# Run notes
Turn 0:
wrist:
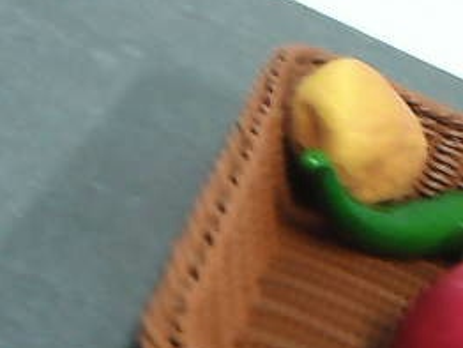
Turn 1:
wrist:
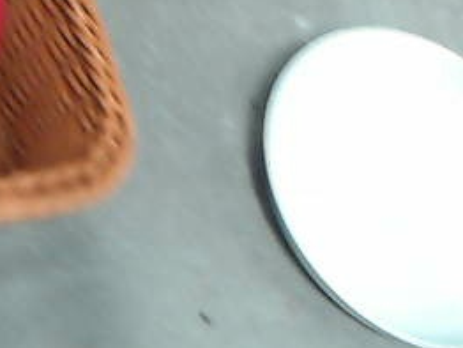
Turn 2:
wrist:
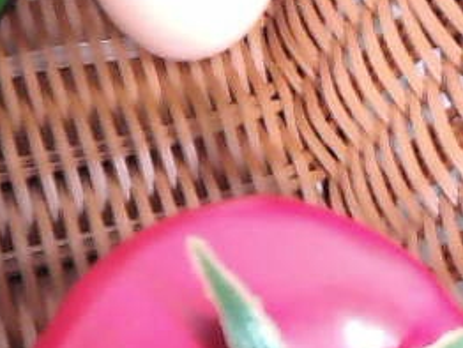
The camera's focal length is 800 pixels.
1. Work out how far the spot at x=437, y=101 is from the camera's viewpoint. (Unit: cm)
around 15.6 centimetres
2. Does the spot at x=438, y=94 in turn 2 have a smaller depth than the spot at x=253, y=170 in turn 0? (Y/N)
Y
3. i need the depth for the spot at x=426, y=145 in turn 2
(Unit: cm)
around 15.8 centimetres
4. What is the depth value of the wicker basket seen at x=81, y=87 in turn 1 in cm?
around 32.2 centimetres
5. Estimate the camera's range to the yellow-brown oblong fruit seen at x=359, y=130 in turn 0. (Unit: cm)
around 35.7 centimetres
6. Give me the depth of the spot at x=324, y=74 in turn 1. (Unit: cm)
around 43.9 centimetres
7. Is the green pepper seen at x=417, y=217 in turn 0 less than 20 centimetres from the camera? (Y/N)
N
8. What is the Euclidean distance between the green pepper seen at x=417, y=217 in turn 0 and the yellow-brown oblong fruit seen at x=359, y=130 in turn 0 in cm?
around 6.2 centimetres
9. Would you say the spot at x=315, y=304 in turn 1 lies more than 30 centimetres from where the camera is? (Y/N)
Y
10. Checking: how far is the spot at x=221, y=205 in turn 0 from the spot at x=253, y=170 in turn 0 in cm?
around 3.9 centimetres
